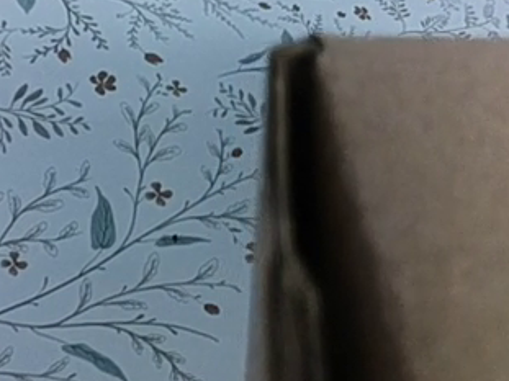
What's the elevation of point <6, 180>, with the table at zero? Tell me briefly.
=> Point <6, 180> is 0 mm above the table.
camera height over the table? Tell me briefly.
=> The lens's height over the table is 265 mm.
